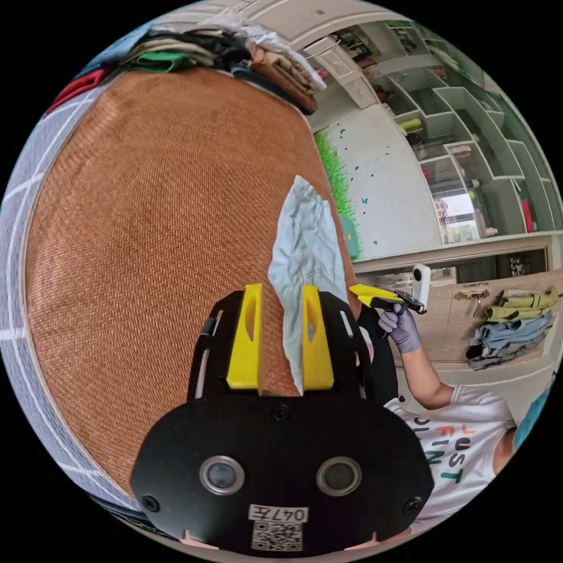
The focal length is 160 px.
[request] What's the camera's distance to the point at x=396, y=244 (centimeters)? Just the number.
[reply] 151
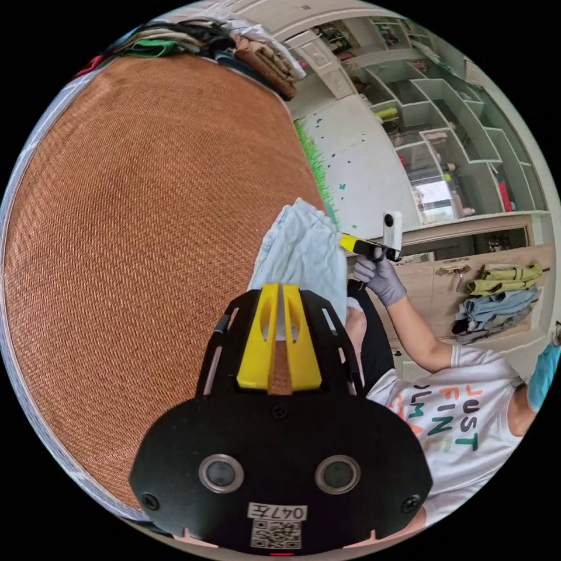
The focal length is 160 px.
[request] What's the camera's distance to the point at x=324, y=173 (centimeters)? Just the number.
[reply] 185
